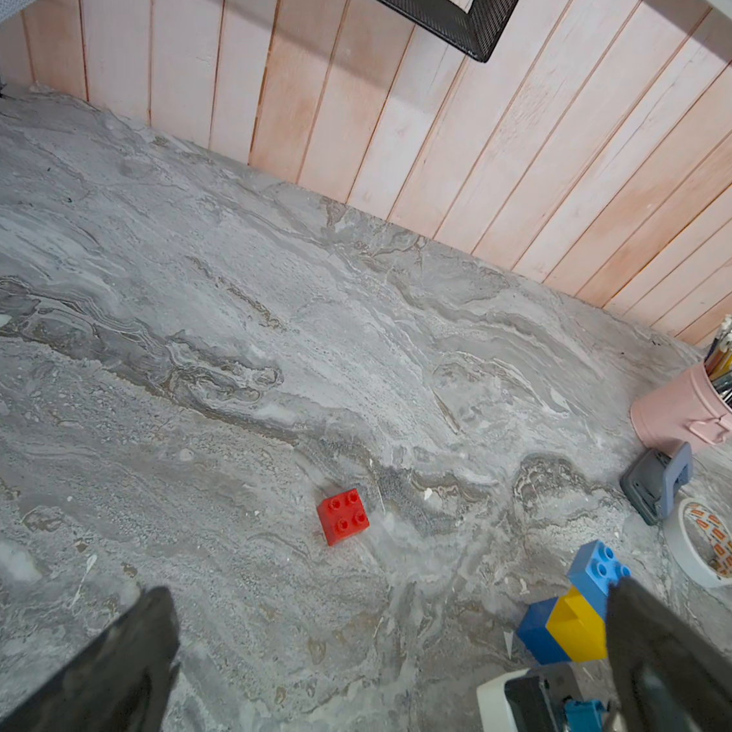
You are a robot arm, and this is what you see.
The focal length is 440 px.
- If the image were displayed upside down on a monitor, which of the grey hole punch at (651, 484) or the yellow block at (578, 627) would a viewer see further down the screen?
A: the yellow block
B: the grey hole punch
- B
- A rangefinder aimed at the grey hole punch accidentally measured the yellow block at (578, 627) instead. Is the resulting reading for the grey hole punch too low or too high?
A: too low
B: too high
- A
- Always grabbing the leftmost remaining item in view, which of the yellow block at (578, 627) or the tape roll gets picked second?
A: the yellow block
B: the tape roll
- B
- With pixel rows counted downward from the top edge, which has the smaller row number, the yellow block at (578, 627) or the grey hole punch?
A: the yellow block
B: the grey hole punch
- B
- If the camera were level and pointing due north, would the grey hole punch be toward the west or east?
A: west
B: east
- B
- Of the yellow block at (578, 627) and the tape roll, how many sit further left in the photo than the tape roll: none or one?
A: none
B: one
- B
